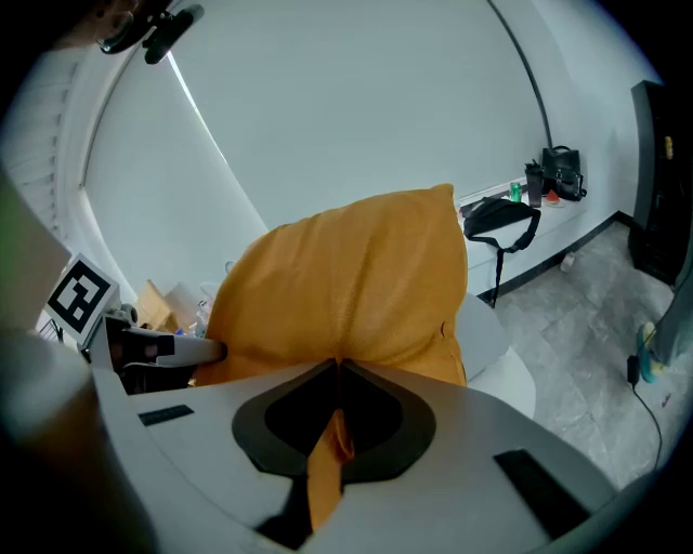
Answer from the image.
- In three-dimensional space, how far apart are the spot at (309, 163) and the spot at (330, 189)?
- The distance is about 13.8 cm.
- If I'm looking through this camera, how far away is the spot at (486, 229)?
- Estimated at 53.5 cm.
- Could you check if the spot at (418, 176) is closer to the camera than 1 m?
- yes
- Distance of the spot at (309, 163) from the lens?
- The depth is 57.0 cm.
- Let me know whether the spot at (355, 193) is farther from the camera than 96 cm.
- no
